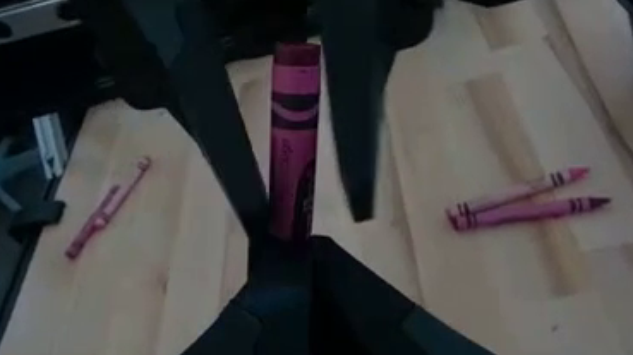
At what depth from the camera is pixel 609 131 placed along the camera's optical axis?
0.394 meters

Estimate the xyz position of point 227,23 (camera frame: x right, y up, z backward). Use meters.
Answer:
(-0.027, 0.047, -0.166)

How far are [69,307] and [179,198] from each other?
0.126 m

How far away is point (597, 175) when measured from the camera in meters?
0.374

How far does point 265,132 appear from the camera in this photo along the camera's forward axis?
1.652 feet

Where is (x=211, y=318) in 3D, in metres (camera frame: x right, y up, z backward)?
(-0.074, -0.098, -0.388)

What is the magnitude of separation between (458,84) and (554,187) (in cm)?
12.8

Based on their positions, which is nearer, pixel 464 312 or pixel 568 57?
pixel 464 312

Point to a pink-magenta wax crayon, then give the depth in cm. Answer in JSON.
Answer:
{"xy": [295, 132], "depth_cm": 9.7}

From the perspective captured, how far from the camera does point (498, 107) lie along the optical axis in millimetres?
438

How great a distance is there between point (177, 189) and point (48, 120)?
18.9cm

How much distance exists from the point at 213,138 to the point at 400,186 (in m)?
0.325

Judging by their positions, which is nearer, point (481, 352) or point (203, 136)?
point (481, 352)

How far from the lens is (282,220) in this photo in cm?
10.0

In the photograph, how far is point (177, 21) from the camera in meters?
0.114

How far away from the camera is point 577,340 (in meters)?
0.311

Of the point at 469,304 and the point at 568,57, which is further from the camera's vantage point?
the point at 568,57

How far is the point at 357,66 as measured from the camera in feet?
0.344
